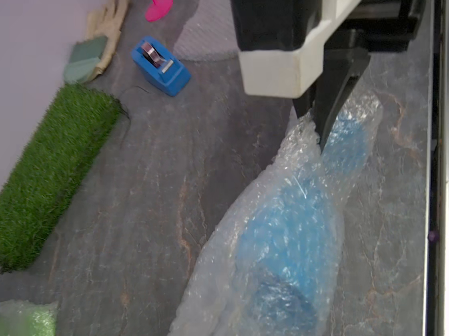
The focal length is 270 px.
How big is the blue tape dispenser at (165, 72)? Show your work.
True span ~ 11.8 cm
Opposite edges: (136, 45), (182, 87)
Span in pixels = sqrt((182 - 136)**2 + (87 - 45)**2) = 62 px
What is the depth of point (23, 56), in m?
0.594
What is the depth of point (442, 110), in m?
0.299
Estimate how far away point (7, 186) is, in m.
0.514
